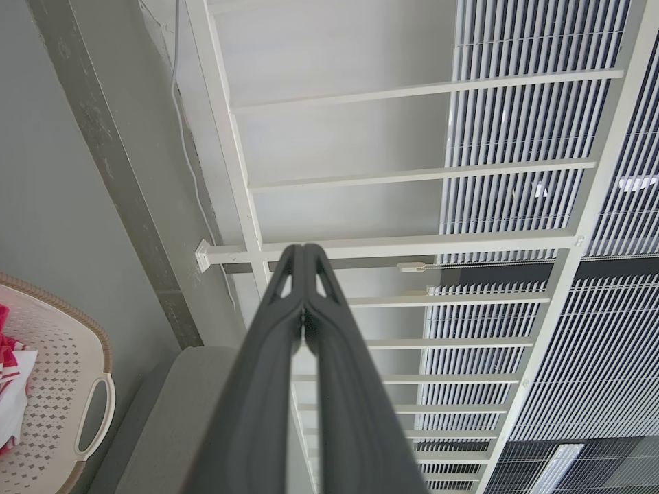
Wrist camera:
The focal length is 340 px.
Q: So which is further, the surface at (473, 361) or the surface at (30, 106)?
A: the surface at (473, 361)
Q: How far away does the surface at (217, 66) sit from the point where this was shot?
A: 63.6 centimeters
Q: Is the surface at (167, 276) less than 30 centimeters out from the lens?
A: no
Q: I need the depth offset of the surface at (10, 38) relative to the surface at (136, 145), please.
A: -21.2 centimeters
